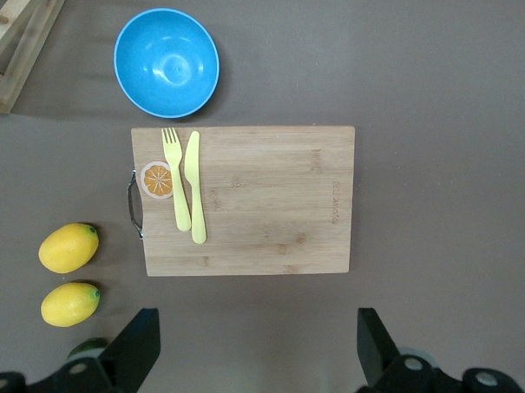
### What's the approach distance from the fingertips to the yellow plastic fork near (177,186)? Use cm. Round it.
34 cm

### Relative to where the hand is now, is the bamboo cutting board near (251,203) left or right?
left

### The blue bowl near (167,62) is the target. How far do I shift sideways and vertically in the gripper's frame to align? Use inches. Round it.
left 6 in, up 8 in

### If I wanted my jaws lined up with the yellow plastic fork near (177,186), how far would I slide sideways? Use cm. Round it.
left 14 cm

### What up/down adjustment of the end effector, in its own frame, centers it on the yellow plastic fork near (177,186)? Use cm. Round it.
up 4 cm

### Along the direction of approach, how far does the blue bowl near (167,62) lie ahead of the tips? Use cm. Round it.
32 cm

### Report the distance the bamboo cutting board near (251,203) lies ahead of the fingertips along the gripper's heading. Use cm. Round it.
35 cm

